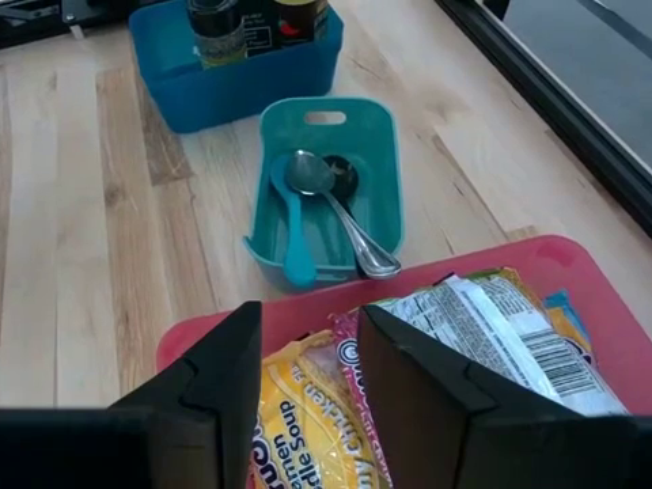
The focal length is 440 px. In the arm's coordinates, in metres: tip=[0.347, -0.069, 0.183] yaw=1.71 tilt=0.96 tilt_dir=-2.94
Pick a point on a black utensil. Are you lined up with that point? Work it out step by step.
Black utensil: at (344, 170)
Where the gripper would land if it went straight down: (314, 442)
Offset right in the picture ≈ 0.036 m
Offset up in the picture ≈ 0.219 m
Picture right, in the arm's axes = (cos(yaw), sin(yaw)) = (cos(1.71), sin(1.71)) = (-0.139, 0.990)
Picture up, in the arm's axes = (-sin(yaw), cos(yaw)) = (-0.990, -0.139)
Move = offset right × picture right + offset up × picture up = 0.036 × (-0.139, 0.990) + 0.219 × (-0.990, -0.139) = (-0.222, 0.005) m
Goal = tip + move = (0.347, -0.069) + (-0.222, 0.005) = (0.125, -0.064) m
Distance to move = √((-0.222)² + 0.005²) = 0.222 m
Lined up (within 0.02 m)? 0.222 ≥ 0.02, so no
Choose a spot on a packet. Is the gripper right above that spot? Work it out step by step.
Packet: at (311, 446)
Where the gripper would land if it went straight down: (314, 442)
Offset right in the picture ≈ -0.001 m
Offset up in the picture ≈ -0.002 m
Picture right, in the arm's axes = (cos(yaw), sin(yaw)) = (cos(1.71), sin(1.71)) = (-0.139, 0.990)
Picture up, in the arm's axes = (-sin(yaw), cos(yaw)) = (-0.990, -0.139)
Move = offset right × picture right + offset up × picture up = -0.001 × (-0.139, 0.990) + (-0.002) × (-0.990, -0.139) = (0.002, -0.001) m
Goal = tip + move = (0.347, -0.069) + (0.002, -0.001) = (0.349, -0.070) m
Distance to move = √(0.002² + (-0.001)²) = 0.002 m
Lined up (within 0.02 m)? 0.002 < 0.02, so yes
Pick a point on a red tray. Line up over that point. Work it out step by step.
Red tray: at (556, 265)
Where the gripper would land if it went straight down: (314, 442)
Offset right in the picture ≈ 0.148 m
Offset up in the picture ≈ 0.092 m
Picture right, in the arm's axes = (cos(yaw), sin(yaw)) = (cos(1.71), sin(1.71)) = (-0.139, 0.990)
Picture up, in the arm's axes = (-sin(yaw), cos(yaw)) = (-0.990, -0.139)
Move = offset right × picture right + offset up × picture up = 0.148 × (-0.139, 0.990) + 0.092 × (-0.990, -0.139) = (-0.112, 0.134) m
Goal = tip + move = (0.347, -0.069) + (-0.112, 0.134) = (0.235, 0.065) m
Distance to move = √((-0.112)² + 0.134²) = 0.175 m
Lined up to begin with (within 0.02 m)? 0.175 ≥ 0.02, so no
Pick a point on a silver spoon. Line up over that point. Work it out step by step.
Silver spoon: at (307, 171)
Where the gripper would land if it went straight down: (314, 442)
Offset right in the picture ≈ 0.005 m
Offset up in the picture ≈ 0.213 m
Picture right, in the arm's axes = (cos(yaw), sin(yaw)) = (cos(1.71), sin(1.71)) = (-0.139, 0.990)
Picture up, in the arm's axes = (-sin(yaw), cos(yaw)) = (-0.990, -0.139)
Move = offset right × picture right + offset up × picture up = 0.005 × (-0.139, 0.990) + 0.213 × (-0.990, -0.139) = (-0.212, -0.025) m
Goal = tip + move = (0.347, -0.069) + (-0.212, -0.025) = (0.135, -0.094) m
Distance to move = √((-0.212)² + (-0.025)²) = 0.213 m
Lined up to begin with (within 0.02 m)? 0.213 ≥ 0.02, so no
